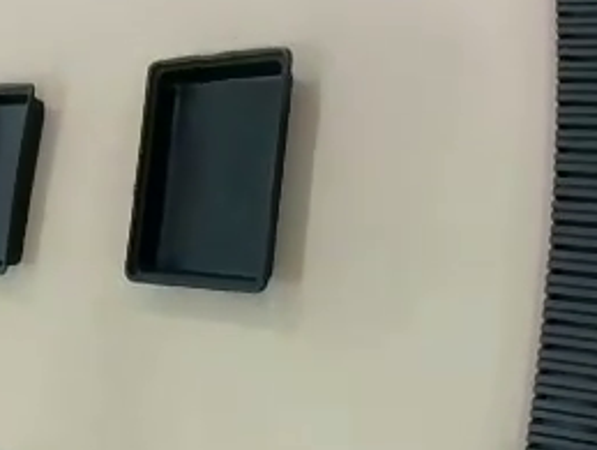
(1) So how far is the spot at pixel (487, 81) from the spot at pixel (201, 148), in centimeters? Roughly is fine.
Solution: 25
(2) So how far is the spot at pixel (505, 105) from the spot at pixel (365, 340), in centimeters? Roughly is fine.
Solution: 20
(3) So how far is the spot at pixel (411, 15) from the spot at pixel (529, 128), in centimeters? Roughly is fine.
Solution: 13
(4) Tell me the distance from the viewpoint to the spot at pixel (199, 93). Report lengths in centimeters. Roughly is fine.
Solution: 71
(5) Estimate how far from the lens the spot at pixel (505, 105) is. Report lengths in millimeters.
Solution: 577
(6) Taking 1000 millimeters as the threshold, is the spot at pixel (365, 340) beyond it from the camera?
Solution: No.
